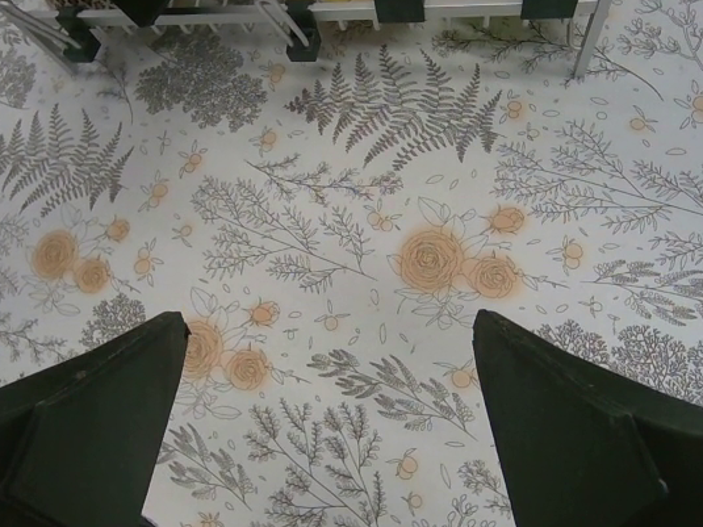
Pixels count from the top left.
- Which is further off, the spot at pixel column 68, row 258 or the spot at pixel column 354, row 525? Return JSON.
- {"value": "spot at pixel column 68, row 258"}
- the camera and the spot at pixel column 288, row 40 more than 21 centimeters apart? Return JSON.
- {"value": true}
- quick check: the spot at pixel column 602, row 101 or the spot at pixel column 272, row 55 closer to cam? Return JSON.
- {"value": "spot at pixel column 602, row 101"}
